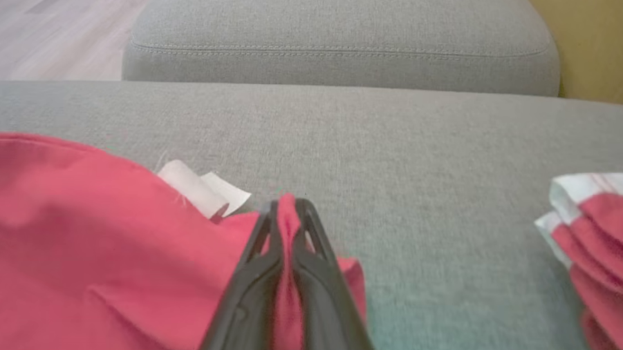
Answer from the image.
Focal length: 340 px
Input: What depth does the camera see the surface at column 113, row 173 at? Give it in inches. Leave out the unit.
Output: 4.5
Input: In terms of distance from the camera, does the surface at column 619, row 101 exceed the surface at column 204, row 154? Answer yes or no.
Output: yes
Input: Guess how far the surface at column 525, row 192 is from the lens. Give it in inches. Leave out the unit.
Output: 7.3
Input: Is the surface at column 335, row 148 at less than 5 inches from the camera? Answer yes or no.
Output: no
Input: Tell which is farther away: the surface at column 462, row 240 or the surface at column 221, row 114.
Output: surface at column 221, row 114
